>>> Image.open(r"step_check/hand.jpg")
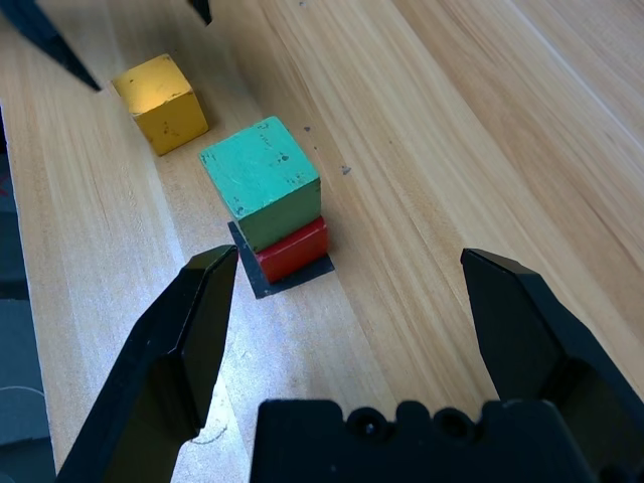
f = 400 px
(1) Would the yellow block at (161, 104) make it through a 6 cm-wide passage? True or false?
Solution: true
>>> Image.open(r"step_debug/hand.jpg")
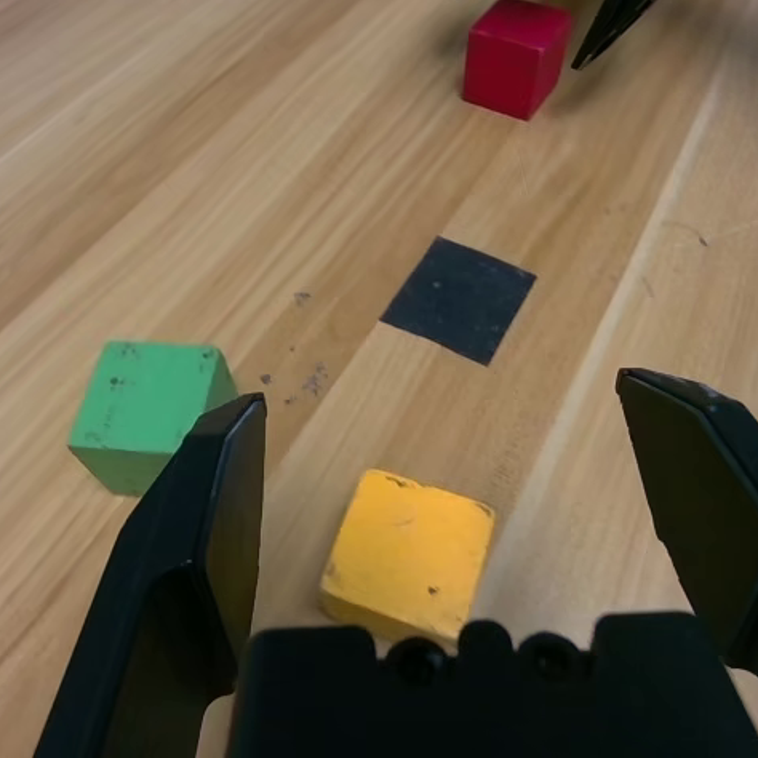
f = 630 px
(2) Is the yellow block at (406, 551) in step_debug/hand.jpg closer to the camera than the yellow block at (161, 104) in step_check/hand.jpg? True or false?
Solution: true
